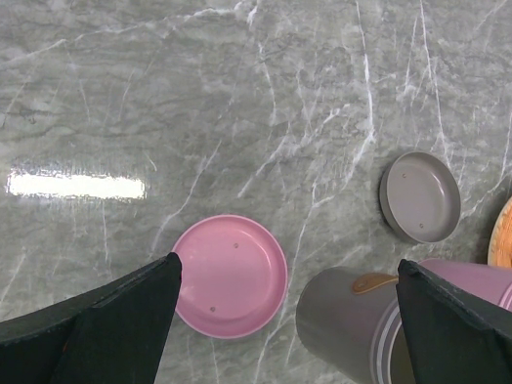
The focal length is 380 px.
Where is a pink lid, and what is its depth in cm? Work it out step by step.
Position in the image: (233, 289)
Opposite edges: (228, 215), (233, 337)
Apparent size = √((233 - 228)² + (337 - 215)²) = 122 px
Actual size ≈ 11.3 cm
Depth = focal length × actual size / apparent size = 380 × 11.3 / 122 = 35.2 cm
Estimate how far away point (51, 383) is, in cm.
7.5
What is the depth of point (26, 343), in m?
0.069
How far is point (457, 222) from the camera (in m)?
0.464
